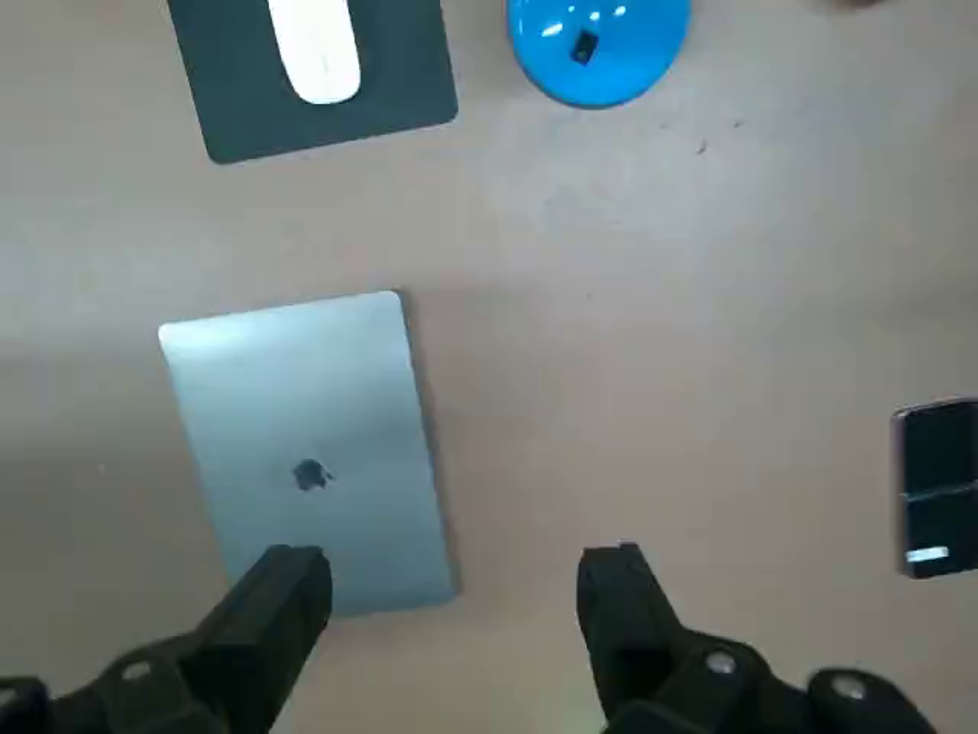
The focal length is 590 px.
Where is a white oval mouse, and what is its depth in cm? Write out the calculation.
Position in the image: (318, 54)
Opposite edges: (279, 57), (355, 40)
Apparent size = √((355 - 279)² + (57 - 40)²) = 78 px
True size ≈ 5.9 cm
Depth = focal length × true size / apparent size = 590 × 5.9 / 78 = 44.6 cm
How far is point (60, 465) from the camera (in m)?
0.542
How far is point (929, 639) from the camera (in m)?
0.583
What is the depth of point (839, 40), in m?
0.462
